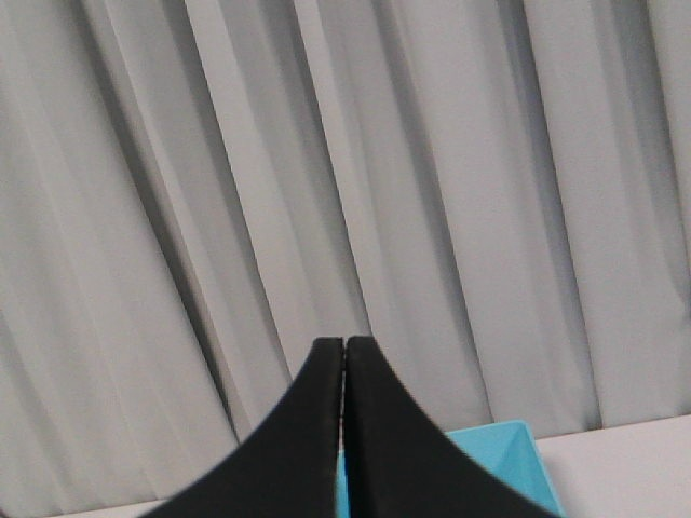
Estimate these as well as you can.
- pixel (245, 362) distance from lens: 73.7 cm.
- the blue box seen at (509, 452) range from camera: 61.1 cm.
- camera-to-pixel (276, 84) distance: 62.6 cm.
